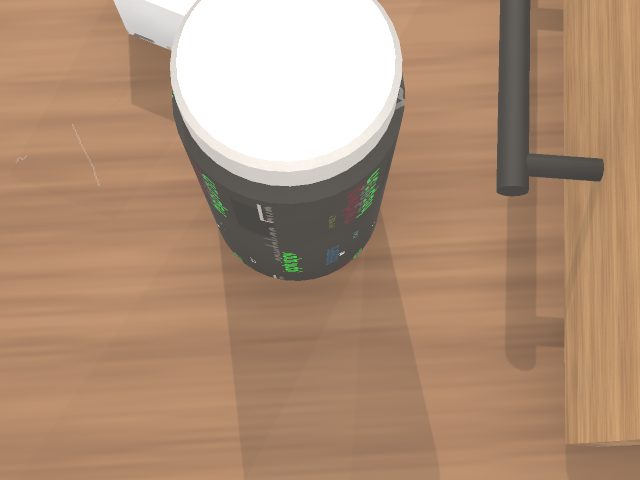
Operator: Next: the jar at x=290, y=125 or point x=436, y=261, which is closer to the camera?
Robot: The nearer to the camera, of the jar at x=290, y=125 and point x=436, y=261, is the jar at x=290, y=125.
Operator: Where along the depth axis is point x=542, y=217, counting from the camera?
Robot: The z-distance from the camera to point x=542, y=217 is 12.8 inches.
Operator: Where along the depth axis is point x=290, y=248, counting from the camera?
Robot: From where the picture was taken, point x=290, y=248 is about 10.4 inches away.
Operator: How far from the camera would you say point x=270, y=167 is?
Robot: In camera coordinates, point x=270, y=167 has a depth of 7.9 inches.
